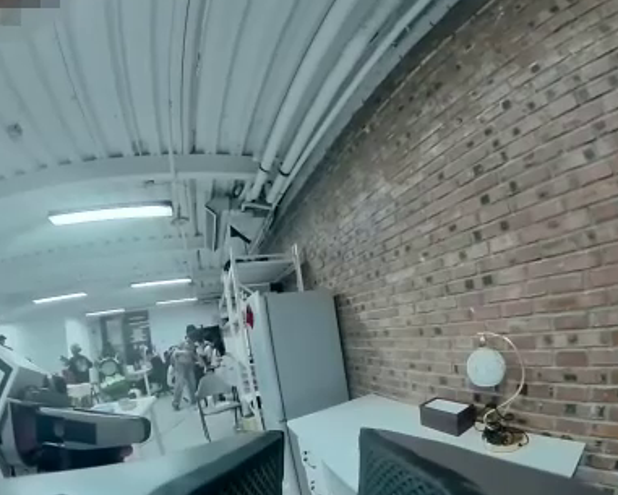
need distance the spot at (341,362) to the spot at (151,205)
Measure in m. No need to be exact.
2.12 m
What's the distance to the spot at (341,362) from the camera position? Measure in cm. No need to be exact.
157 cm
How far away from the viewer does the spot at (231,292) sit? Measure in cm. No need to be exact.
231 cm
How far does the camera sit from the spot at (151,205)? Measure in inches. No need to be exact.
83 in
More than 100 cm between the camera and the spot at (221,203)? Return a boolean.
True
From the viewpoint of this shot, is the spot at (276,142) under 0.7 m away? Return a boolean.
False
